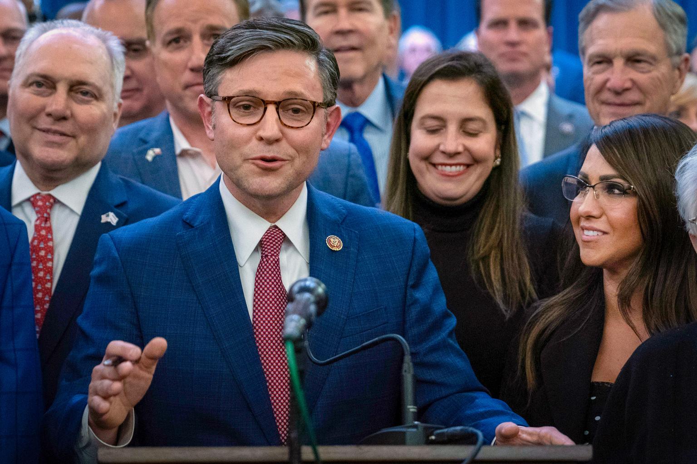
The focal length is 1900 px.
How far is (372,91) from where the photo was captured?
29.9 ft

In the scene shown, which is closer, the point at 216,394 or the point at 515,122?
the point at 216,394

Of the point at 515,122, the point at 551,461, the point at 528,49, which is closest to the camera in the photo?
the point at 551,461

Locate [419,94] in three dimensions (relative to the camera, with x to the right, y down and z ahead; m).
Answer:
(0.27, -0.52, 7.23)

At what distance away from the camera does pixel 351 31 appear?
9.05 metres

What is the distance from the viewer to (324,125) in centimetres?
549

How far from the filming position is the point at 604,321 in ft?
20.3

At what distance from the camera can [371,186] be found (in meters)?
8.40

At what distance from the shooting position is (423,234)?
5.72m

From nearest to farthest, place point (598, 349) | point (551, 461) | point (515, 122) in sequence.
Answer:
point (551, 461)
point (598, 349)
point (515, 122)

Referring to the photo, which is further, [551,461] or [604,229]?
[604,229]

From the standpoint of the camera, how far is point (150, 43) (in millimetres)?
8211

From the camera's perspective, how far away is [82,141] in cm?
676

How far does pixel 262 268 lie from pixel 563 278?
5.51 feet

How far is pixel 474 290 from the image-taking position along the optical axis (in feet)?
22.2

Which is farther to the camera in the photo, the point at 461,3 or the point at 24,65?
the point at 461,3

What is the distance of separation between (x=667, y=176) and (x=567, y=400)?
0.82 m

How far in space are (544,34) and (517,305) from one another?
13.0 feet

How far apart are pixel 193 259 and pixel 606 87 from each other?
139 inches

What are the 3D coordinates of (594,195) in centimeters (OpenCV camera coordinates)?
(81, -12, 623)

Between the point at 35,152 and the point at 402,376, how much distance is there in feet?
8.82

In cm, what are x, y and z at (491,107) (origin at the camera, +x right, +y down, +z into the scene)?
(54, -47, 718)

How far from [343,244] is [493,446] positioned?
1.64m
